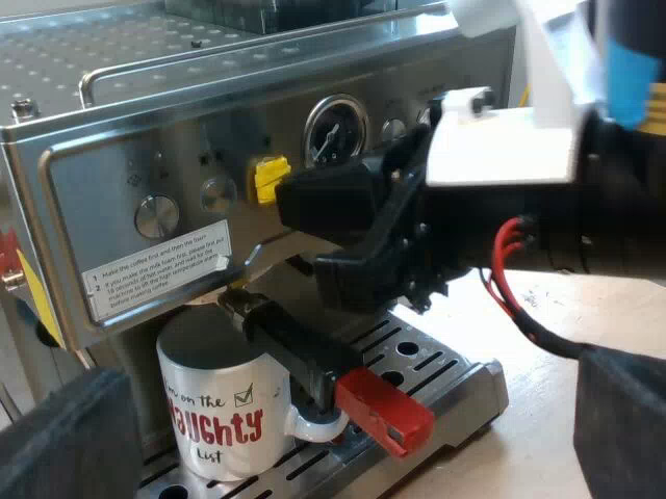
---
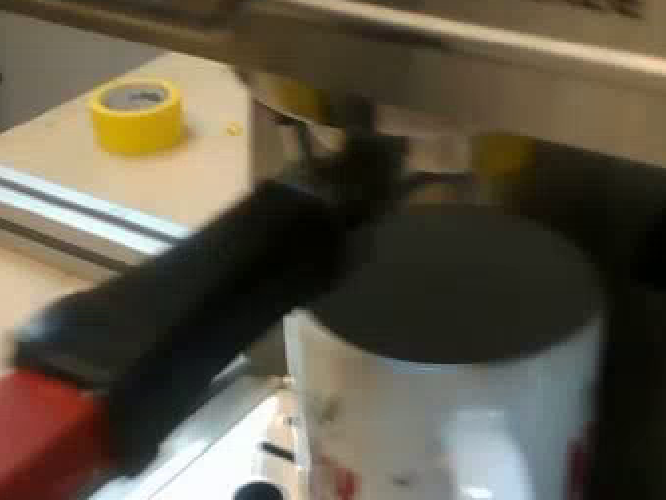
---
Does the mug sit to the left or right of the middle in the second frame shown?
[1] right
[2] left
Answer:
1
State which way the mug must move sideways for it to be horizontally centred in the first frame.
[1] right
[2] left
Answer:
1
